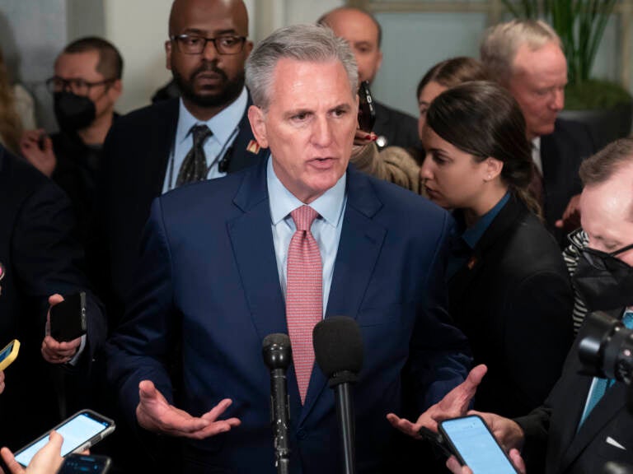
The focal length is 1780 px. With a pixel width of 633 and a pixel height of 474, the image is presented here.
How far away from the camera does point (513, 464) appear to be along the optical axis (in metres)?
3.39

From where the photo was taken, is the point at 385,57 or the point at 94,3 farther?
the point at 385,57

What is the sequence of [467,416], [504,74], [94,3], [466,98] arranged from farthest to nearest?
[94,3] → [504,74] → [466,98] → [467,416]

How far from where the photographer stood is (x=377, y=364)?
13.4ft

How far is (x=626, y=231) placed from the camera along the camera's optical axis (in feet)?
12.8

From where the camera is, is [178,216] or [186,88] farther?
[186,88]

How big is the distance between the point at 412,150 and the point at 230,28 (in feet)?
3.16

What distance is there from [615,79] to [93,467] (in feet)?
27.9

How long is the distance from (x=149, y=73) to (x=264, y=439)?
5.32m

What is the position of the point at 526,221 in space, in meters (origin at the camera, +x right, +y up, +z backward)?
(0.62, 0.04, -5.25)

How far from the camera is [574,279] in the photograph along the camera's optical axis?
423cm

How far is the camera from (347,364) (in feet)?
9.87

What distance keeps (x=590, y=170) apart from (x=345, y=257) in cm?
60

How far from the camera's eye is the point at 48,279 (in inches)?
184

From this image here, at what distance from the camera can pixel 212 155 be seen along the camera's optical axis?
5909mm

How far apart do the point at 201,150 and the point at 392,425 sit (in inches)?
81.7

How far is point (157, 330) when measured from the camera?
420 cm

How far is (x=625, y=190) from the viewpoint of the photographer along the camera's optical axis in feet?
12.8

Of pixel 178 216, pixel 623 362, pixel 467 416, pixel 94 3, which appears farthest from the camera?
pixel 94 3

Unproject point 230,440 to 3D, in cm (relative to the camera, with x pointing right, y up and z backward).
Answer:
(-20, -47, -409)

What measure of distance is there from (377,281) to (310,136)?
15.9 inches

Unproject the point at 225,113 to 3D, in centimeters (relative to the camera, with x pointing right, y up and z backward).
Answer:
(-31, 42, -597)

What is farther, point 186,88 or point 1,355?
point 186,88
